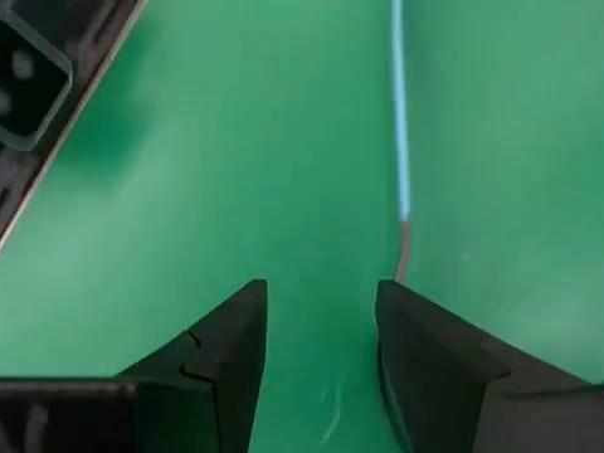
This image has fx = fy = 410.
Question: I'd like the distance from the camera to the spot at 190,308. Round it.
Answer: 0.16 m.

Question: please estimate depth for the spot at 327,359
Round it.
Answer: 0.14 m.

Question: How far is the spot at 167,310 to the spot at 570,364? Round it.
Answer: 0.14 m.

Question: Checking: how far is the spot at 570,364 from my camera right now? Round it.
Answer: 0.12 m.

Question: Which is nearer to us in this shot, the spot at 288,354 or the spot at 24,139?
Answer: The spot at 288,354.

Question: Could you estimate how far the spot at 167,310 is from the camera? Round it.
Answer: 0.16 m.

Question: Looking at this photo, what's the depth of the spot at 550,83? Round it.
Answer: 0.15 m.

